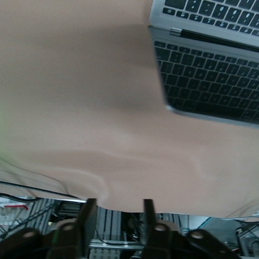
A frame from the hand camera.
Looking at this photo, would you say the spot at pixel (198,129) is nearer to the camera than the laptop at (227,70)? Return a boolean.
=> False
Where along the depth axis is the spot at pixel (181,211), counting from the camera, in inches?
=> About 26.4 in.
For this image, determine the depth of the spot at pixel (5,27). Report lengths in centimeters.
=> About 29.6 cm.
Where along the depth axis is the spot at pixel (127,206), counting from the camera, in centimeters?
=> About 64.5 cm.
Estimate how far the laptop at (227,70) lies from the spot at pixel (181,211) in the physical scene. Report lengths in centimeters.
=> About 49.4 cm.
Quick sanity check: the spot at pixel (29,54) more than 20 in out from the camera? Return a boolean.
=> False
